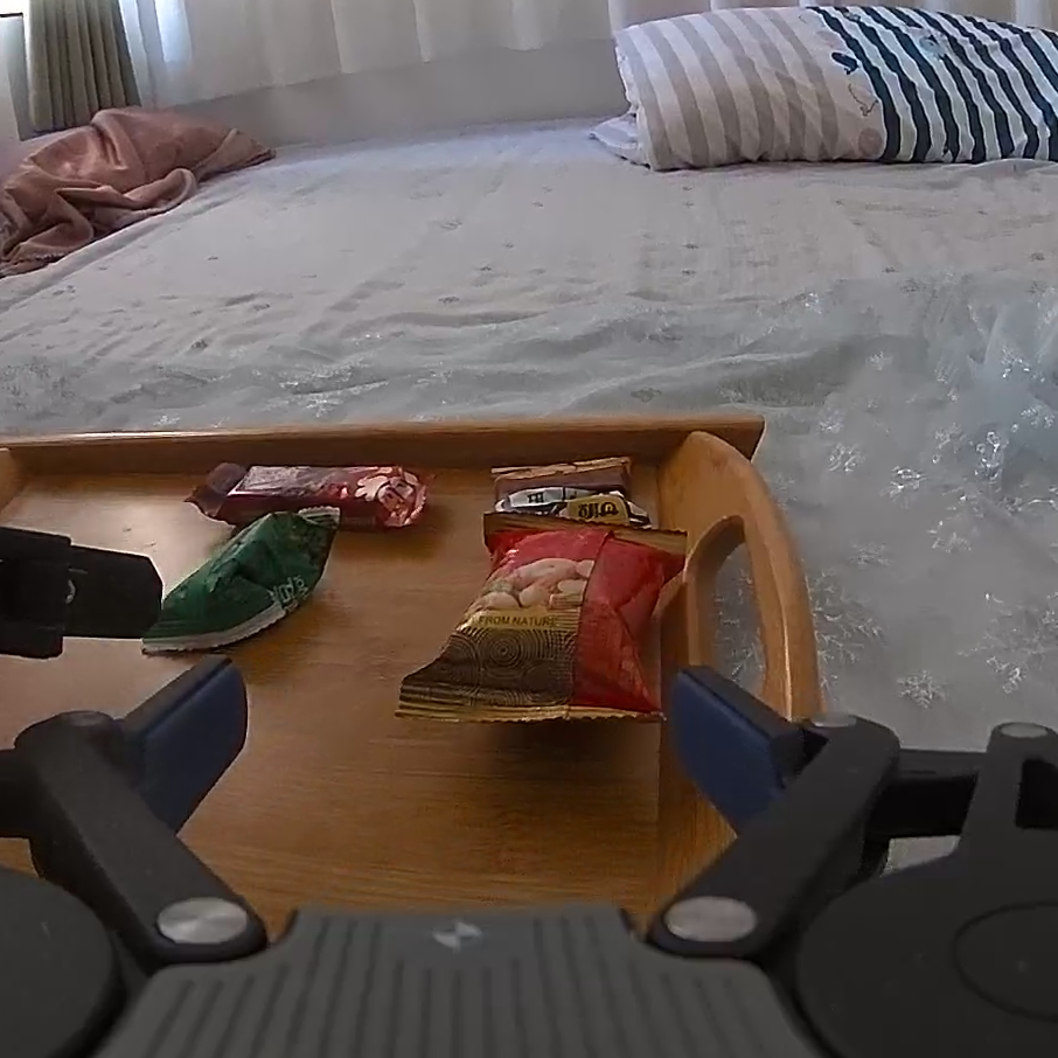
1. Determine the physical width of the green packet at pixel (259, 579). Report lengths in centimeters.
2.9 cm wide.
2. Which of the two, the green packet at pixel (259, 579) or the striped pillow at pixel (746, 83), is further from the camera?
The striped pillow is deeper.
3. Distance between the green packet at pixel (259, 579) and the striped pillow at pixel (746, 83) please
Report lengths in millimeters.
Approximately 981 mm.
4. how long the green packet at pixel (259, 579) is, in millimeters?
It's 73 mm long.
